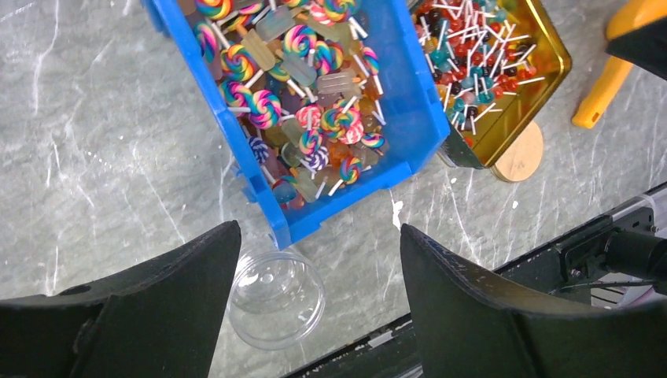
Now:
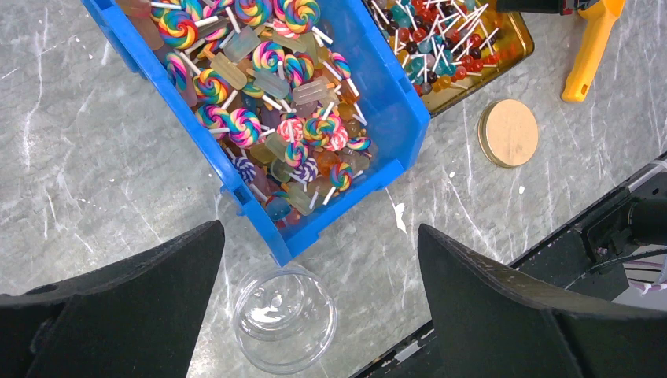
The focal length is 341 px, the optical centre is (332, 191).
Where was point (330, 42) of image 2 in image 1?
[365, 35]
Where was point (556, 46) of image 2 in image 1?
[578, 68]
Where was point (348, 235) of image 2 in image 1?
[345, 225]
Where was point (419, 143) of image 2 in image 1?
[433, 151]
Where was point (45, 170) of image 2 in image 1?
[53, 117]
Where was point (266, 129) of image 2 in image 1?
[285, 114]
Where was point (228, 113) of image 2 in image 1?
[251, 92]
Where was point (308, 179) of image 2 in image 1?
[317, 167]
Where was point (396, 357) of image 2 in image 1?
[370, 342]
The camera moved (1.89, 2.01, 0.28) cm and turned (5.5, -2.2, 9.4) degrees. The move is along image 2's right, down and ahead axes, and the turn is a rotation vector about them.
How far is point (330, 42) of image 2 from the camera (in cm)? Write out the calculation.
In image 1: (365, 35)
Lens distortion: small
With the camera's turn undone = (365, 35) rotated by (-5.5, 2.2, -9.4) degrees = (354, 68)
Disparity in y = 68 − 42 = 26 px
Pixels from centre = 68 − 191 = -123 px
Depth = (focal length × move down − pixels from centre × move ahead) / disparity = (341 × 2.01 − (-123) × 0.28) / 26 = (685.41 − (-34.44)) / 26 = 719.85 / 26 = 27.7 cm
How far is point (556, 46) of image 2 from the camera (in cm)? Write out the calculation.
In image 1: (578, 68)
Lens distortion: small
With the camera's turn undone = (578, 68) rotated by (-5.5, 2.2, -9.4) degrees = (568, 62)
Disparity in y = 62 − 46 = 16 px
Pixels from centre = 62 − 191 = -129 px
Depth = (focal length × move down − pixels from centre × move ahead) / disparity = (341 × 2.01 − (-129) × 0.28) / 16 = (685.41 − (-36.12)) / 16 = 721.53 / 16 = 45.1 cm
